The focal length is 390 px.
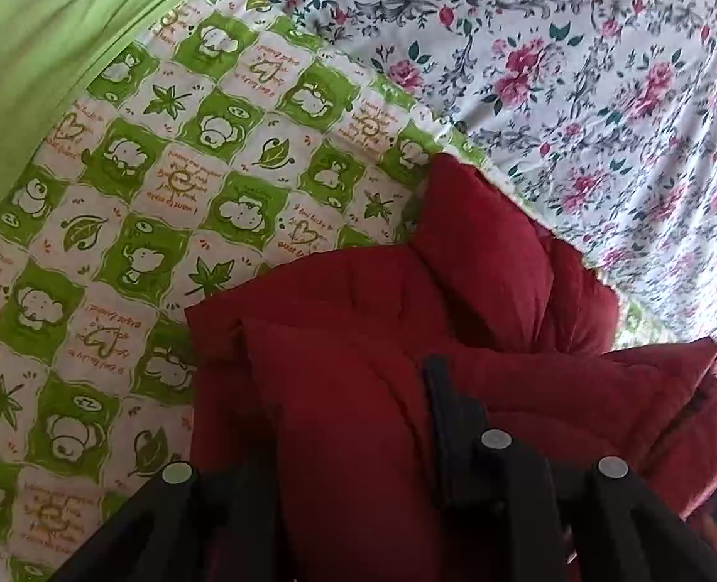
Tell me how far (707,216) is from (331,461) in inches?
19.00

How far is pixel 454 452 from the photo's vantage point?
8.2cm

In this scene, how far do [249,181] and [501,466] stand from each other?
200mm

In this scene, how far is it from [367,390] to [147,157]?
17.7 centimetres

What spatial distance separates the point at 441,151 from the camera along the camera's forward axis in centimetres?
27.4

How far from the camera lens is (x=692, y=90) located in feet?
0.641

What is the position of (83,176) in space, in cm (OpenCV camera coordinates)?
(-15.1, -5.8, 16.3)

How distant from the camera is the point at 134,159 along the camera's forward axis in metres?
0.179

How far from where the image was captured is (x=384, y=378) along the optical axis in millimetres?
104

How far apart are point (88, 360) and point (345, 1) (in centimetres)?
26.3

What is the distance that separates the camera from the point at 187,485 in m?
0.071

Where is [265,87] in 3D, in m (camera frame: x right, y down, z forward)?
(-0.062, -0.128, 0.217)

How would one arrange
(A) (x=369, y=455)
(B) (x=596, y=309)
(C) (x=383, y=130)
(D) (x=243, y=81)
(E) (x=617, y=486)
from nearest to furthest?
(E) (x=617, y=486)
(A) (x=369, y=455)
(D) (x=243, y=81)
(C) (x=383, y=130)
(B) (x=596, y=309)

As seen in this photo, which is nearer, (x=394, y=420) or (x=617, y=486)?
(x=617, y=486)

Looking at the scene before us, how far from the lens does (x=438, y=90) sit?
0.261m

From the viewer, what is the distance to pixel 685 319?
0.478m

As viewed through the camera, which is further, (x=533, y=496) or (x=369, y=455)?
(x=369, y=455)
